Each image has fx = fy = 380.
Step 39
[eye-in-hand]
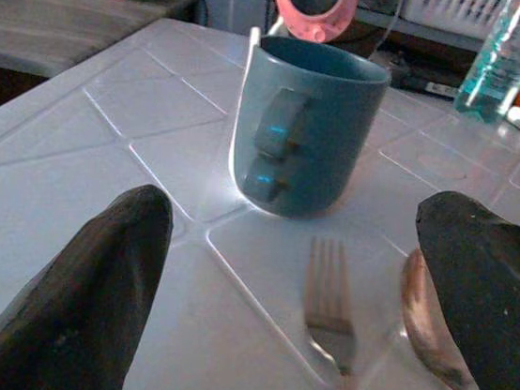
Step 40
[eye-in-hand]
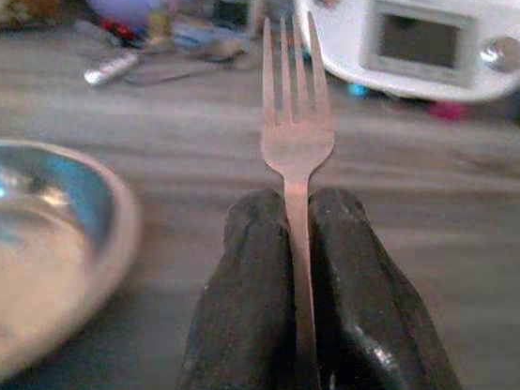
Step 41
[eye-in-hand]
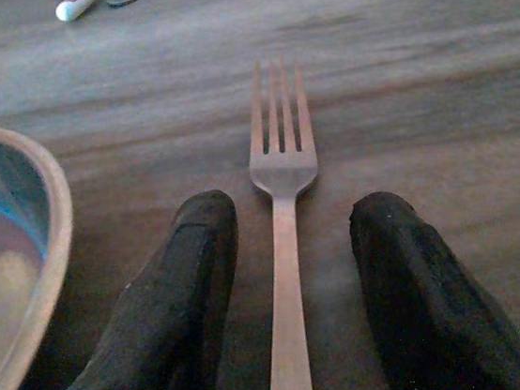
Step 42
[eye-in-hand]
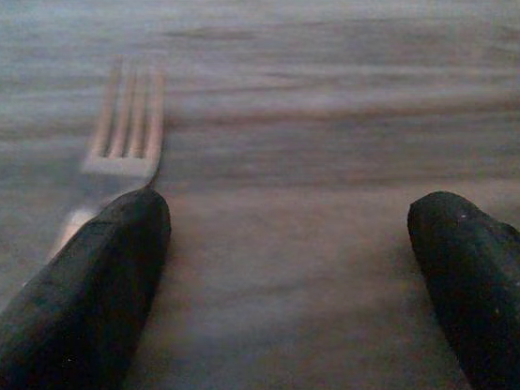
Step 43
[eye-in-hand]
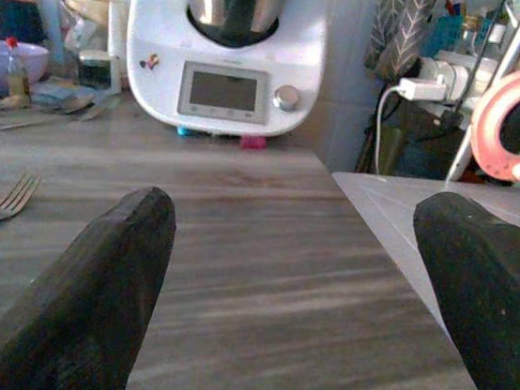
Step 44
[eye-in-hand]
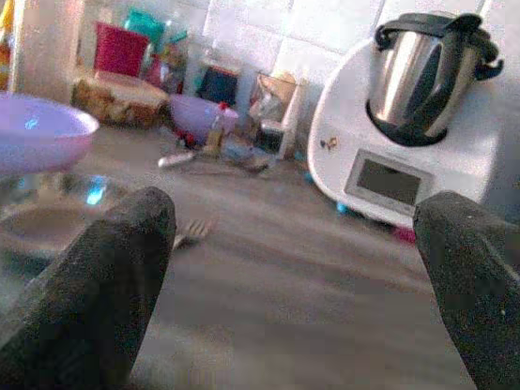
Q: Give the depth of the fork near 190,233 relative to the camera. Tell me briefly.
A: Maybe 14.5 in.
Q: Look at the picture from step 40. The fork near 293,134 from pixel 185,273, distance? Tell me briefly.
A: Just about 3.5 in.
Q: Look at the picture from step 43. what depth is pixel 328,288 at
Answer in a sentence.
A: I'd say 10.7 in.
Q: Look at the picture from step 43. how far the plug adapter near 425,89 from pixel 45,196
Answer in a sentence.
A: The distance is about 21.0 in.
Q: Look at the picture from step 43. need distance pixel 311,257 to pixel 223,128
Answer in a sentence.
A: I'd say 10.4 in.
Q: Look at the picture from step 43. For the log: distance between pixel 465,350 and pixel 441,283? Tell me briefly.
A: Just about 0.6 in.
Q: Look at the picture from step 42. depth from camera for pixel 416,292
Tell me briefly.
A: Maybe 3.7 in.
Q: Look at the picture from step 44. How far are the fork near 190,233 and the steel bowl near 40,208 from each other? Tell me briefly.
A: Estimated: 5.1 in.
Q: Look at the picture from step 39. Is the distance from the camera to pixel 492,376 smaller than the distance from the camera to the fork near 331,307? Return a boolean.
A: true
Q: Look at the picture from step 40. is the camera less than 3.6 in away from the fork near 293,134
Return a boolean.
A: false
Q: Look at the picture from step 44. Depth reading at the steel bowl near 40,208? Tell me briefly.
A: 12.4 in.
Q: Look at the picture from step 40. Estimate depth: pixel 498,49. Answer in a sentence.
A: The camera is 15.5 in from pixel 498,49.
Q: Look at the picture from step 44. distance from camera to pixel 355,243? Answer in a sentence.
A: It's roughly 18.8 in from the lens.
